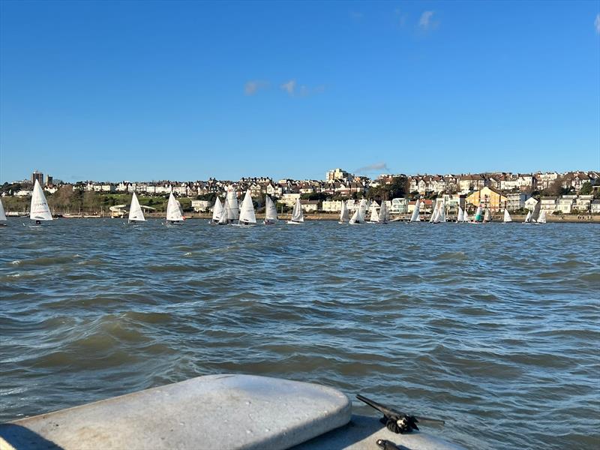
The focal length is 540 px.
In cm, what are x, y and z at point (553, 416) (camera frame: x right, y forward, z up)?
(275, 587, -208)

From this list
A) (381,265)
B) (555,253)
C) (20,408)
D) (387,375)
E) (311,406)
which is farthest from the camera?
(555,253)

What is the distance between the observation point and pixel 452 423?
5.54m

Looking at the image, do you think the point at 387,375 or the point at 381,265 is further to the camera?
the point at 381,265

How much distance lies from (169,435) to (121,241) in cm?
4389

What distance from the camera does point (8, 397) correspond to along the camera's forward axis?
6121 mm

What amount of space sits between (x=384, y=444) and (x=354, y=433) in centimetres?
22

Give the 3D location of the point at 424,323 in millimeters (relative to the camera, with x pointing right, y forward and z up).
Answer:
(2442, 10648, -1940)

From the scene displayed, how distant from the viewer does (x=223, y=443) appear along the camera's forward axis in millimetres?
2424

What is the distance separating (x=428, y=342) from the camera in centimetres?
902

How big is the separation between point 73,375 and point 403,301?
8.41 metres

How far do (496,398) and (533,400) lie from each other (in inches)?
17.2

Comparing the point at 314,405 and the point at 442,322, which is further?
the point at 442,322

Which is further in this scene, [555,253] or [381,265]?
[555,253]

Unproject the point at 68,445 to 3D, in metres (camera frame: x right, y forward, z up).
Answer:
(-1.03, 2.41, -0.98)

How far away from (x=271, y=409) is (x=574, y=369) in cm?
646

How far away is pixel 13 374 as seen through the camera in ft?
23.0

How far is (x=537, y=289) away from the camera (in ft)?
54.0

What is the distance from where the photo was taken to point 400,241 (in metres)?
48.5

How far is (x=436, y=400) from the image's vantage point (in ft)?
20.7

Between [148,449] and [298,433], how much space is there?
29.1 inches

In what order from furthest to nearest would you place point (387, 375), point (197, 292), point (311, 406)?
point (197, 292) → point (387, 375) → point (311, 406)

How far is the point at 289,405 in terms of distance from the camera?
287 centimetres
